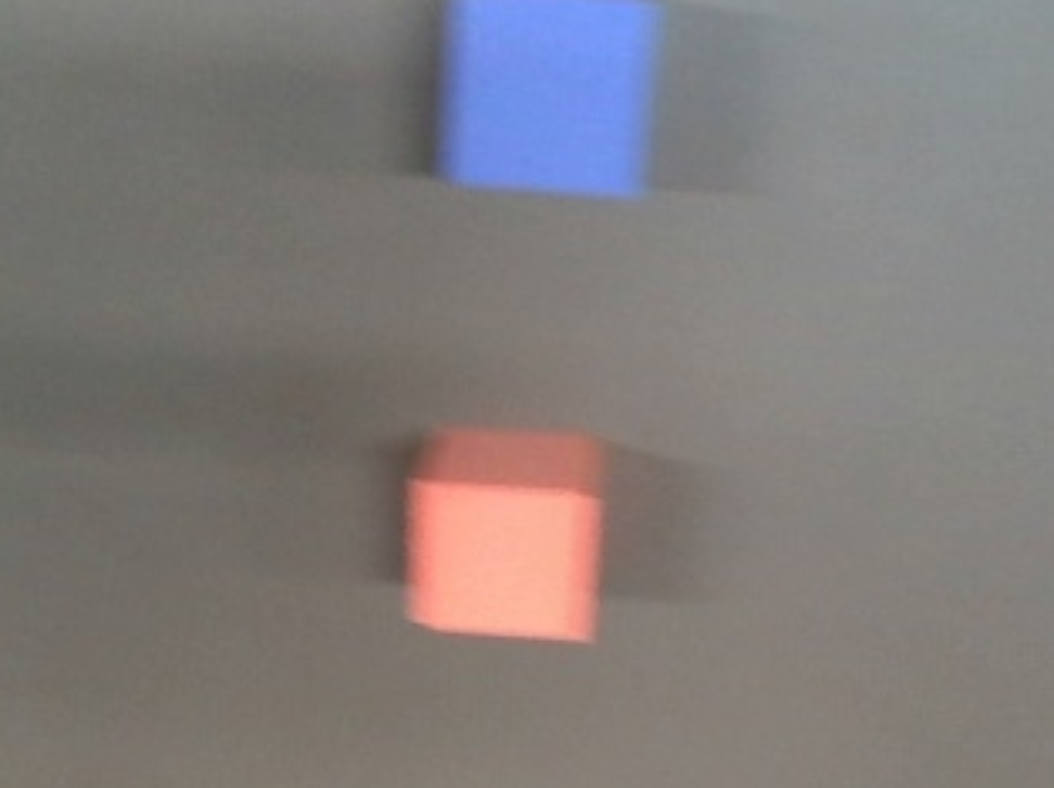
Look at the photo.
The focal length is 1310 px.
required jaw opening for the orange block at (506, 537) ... 7 cm
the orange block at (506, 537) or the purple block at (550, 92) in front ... the purple block
